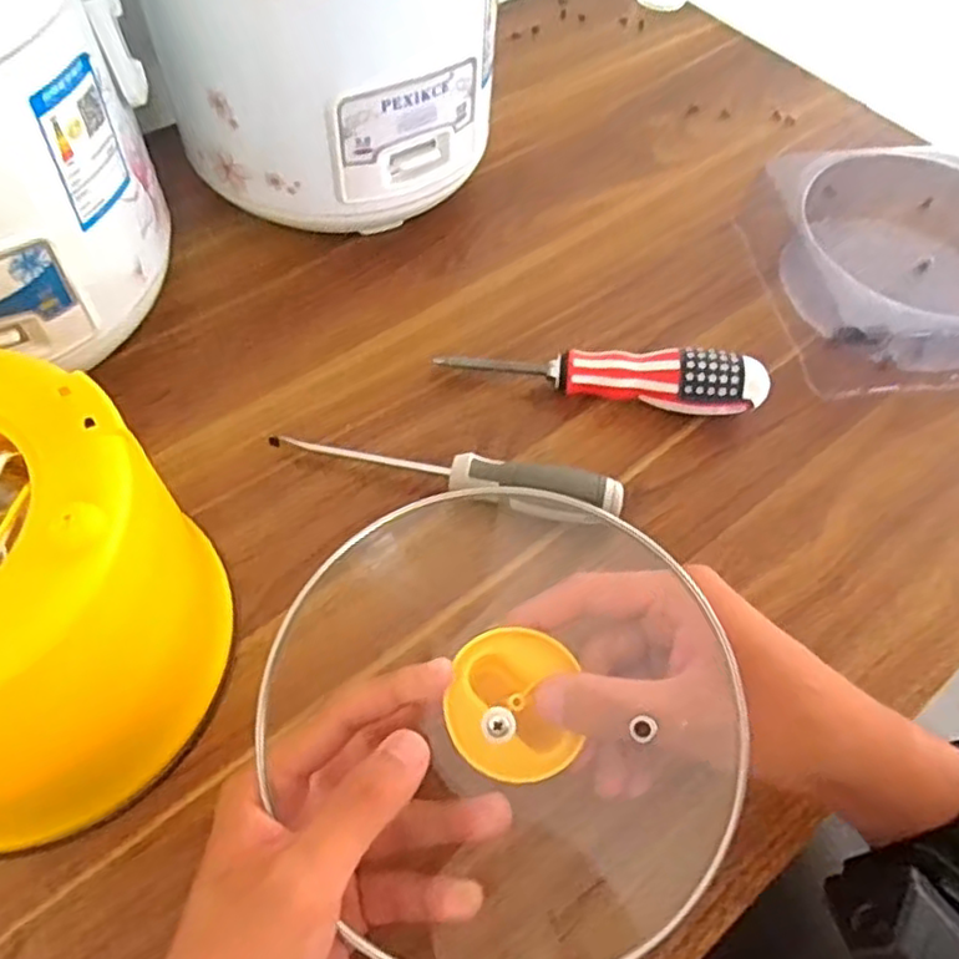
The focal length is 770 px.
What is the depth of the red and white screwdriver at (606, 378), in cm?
43.5
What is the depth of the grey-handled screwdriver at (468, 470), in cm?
39.9
